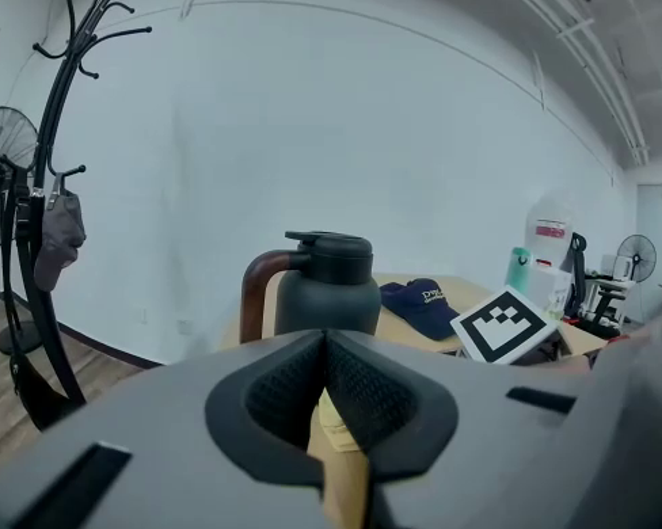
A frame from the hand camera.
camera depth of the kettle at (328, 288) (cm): 23.3
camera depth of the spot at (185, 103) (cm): 66.4
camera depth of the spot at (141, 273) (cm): 84.0
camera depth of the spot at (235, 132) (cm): 75.2
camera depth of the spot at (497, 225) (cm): 112.1
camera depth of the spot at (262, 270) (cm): 19.7
